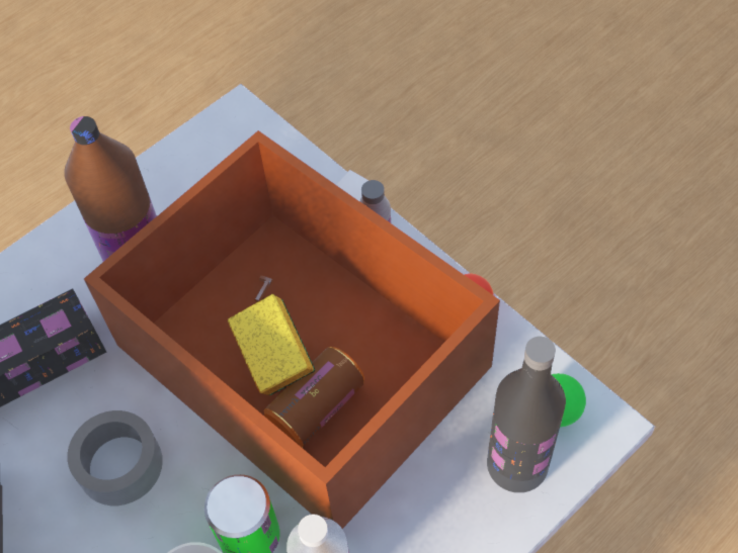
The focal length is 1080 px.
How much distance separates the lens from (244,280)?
1486 mm

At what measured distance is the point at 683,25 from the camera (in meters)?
2.536

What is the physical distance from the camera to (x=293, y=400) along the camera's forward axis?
1.313 metres

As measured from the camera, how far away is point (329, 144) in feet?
7.848

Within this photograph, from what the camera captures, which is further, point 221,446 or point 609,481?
point 609,481

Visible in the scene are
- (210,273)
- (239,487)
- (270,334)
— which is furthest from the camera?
(210,273)

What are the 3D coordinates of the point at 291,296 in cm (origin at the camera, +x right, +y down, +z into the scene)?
(-10.6, 2.8, 146.9)

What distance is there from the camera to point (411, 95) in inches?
96.74

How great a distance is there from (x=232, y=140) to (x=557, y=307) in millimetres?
827

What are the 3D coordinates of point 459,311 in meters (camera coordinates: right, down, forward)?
(0.111, 0.044, 1.327)

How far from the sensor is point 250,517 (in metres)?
1.195

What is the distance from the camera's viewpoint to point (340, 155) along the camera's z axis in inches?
93.47

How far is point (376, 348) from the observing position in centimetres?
142.2

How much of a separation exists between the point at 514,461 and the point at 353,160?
1.243m

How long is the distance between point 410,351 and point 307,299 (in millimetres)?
161

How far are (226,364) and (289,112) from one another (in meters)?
1.137

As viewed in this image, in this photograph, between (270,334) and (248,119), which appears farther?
(248,119)
